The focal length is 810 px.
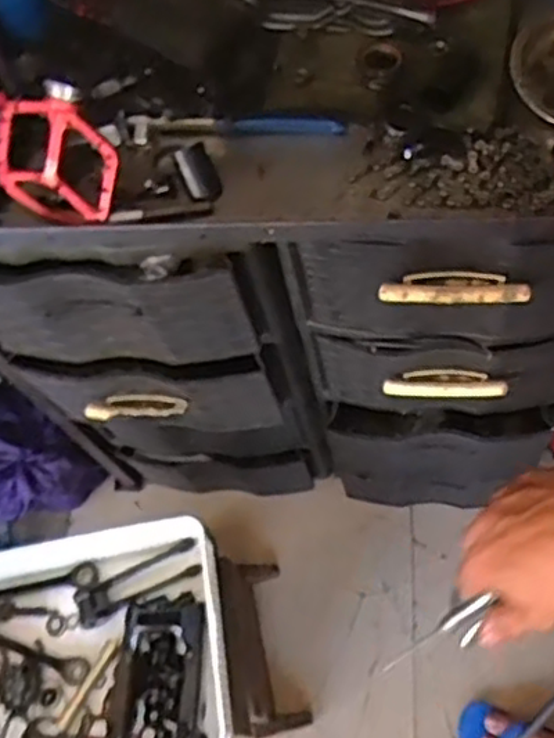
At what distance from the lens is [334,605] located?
1.383 metres

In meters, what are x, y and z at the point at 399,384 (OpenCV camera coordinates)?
(0.143, 0.017, 0.940)

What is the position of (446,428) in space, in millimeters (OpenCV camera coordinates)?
(230, 80, 1096)

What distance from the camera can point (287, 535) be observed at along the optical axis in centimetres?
141.8

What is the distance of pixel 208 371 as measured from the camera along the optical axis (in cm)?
93.7

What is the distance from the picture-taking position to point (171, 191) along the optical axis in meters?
0.709

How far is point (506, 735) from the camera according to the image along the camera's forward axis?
4.104ft

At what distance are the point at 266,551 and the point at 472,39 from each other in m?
0.936

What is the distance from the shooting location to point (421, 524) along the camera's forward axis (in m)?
1.427

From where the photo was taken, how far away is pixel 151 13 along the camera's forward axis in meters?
0.736

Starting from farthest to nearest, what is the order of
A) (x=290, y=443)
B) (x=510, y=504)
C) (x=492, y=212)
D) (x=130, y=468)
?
(x=130, y=468) > (x=290, y=443) > (x=492, y=212) > (x=510, y=504)

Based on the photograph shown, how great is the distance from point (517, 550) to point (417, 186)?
1.024 feet

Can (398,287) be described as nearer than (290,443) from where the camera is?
Yes

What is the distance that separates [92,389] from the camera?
988 mm

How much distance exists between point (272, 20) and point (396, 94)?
16.4cm

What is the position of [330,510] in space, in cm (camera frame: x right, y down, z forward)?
(9.4, 23.9, 142.4)

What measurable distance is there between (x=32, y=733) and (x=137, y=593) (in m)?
0.178

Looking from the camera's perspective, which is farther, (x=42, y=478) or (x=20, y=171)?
(x=42, y=478)

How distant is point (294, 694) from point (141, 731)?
0.442 m

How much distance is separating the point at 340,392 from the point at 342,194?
424 mm

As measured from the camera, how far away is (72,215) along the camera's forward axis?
2.328 ft

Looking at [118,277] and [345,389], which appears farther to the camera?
[345,389]

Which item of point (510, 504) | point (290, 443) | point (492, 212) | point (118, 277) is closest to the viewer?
point (510, 504)
